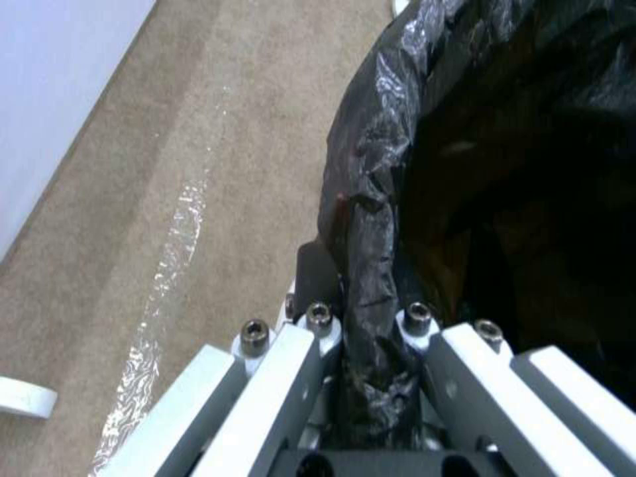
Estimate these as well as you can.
The distance from the camera to pixel x=22, y=426 is 422 mm.
The distance from the camera to pixel x=340, y=71 is 843 mm.
The distance from the camera to pixel x=125, y=122 is 643 mm.
The distance from the camera to pixel x=30, y=448 is 414 mm.
The distance from the camera to pixel x=192, y=173 is 628 mm.
The distance from the camera to pixel x=232, y=261 is 573 mm.
The distance between the camera and pixel x=105, y=407 comes out to 448 mm.
The straight-line distance between pixel x=340, y=71 and pixel x=30, y=448 is 805 mm.
